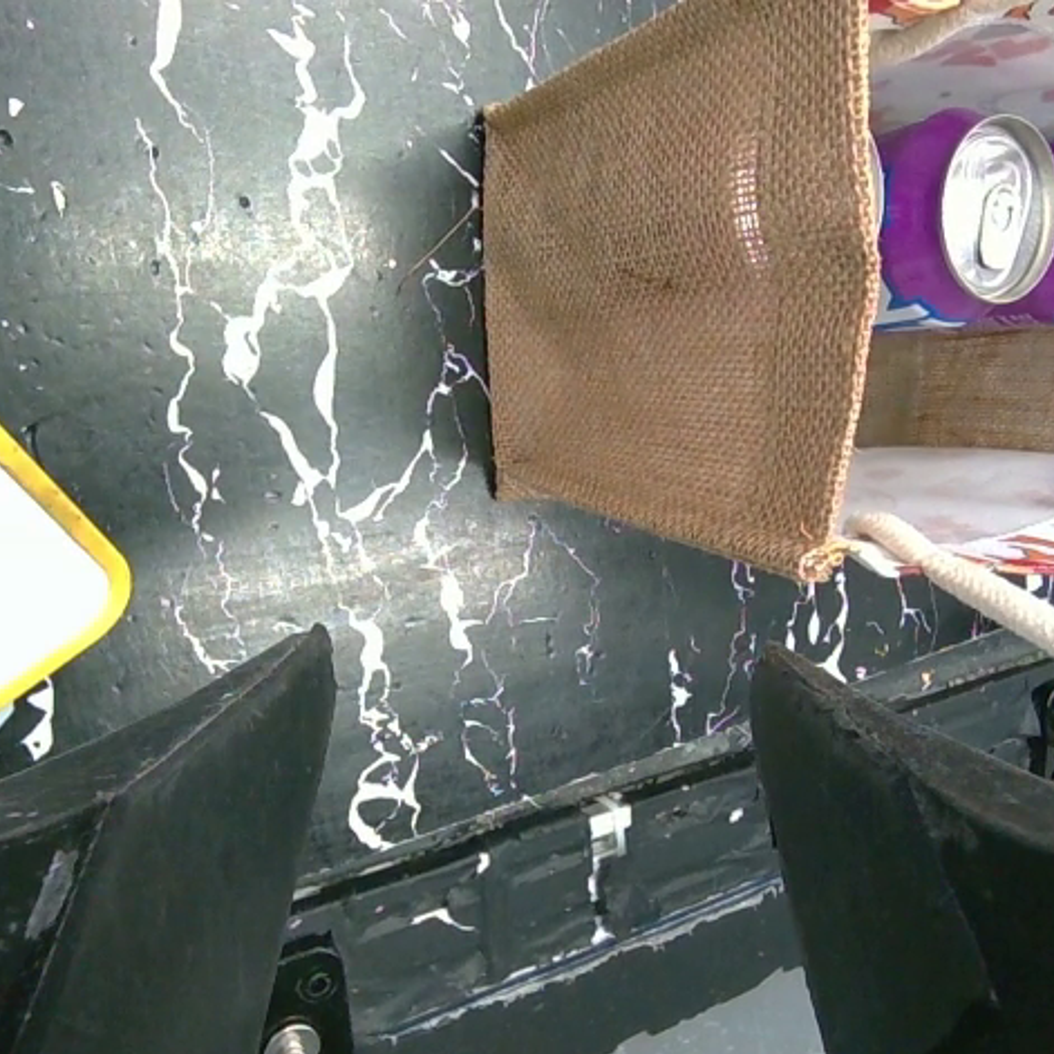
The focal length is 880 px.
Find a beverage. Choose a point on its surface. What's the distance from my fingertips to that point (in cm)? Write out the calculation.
Where the fingertips would meet: pixel (537, 655), depth ≈ 14.9 cm
Beverage: pixel (970, 236), depth ≈ 25.5 cm
Forward = object depth − fingertip depth = 25.5 − 14.9 = 10.6 cm
Right of the fingertips ≈ 12.6 cm
Down from the fingertips ≈ -10.9 cm
Straight-line distance = √(forward² + right² + down²) = √(10.6² + 12.6² + (-10.9)²) = 19.7 cm
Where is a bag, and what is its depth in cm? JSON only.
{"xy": [694, 386], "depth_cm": 22.5}
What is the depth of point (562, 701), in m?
0.352
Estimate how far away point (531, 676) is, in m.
0.343
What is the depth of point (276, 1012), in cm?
31.3
